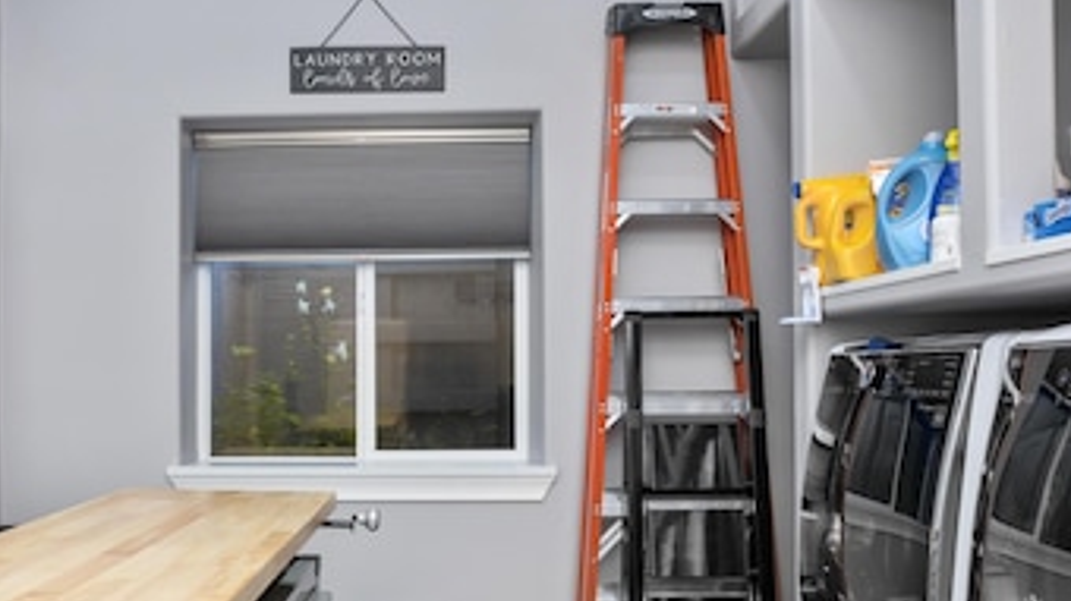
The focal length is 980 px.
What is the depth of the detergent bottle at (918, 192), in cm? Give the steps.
Endpoints: (926, 134), (899, 270)
Actual size ≈ 26.8 cm
Size in the image = sqrt((926 - 899)^2 + (270 - 134)^2) = 139 px
Depth = focal length * actual size / size in the image = 980 * 26.8 / 139 = 188.9 cm
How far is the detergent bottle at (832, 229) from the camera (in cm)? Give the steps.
Endpoints: (835, 174), (835, 284)
Actual size ≈ 24.3 cm
Size in the image = 284 - 174 = 110 px
Depth = focal length * actual size / size in the image = 980 * 24.3 / 110 = 216.5 cm
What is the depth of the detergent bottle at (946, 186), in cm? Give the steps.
Endpoints: (946, 129), (942, 260)
Actual size ≈ 24.1 cm
Size in the image = sqrt((946 - 942)^2 + (260 - 129)^2) = 131 px
Depth = focal length * actual size / size in the image = 980 * 24.1 / 131 = 180.3 cm
